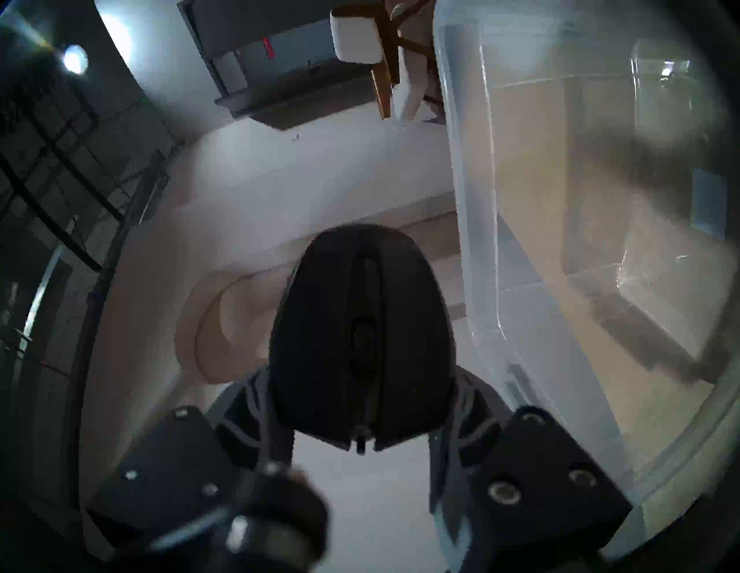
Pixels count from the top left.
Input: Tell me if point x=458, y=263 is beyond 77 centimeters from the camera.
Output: Yes.
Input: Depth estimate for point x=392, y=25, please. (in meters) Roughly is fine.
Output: 1.56
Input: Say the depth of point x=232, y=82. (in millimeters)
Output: 4196
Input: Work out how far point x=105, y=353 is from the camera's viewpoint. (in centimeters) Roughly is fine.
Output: 157
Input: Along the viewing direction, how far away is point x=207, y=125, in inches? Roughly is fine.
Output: 132
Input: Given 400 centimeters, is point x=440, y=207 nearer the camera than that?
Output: Yes.
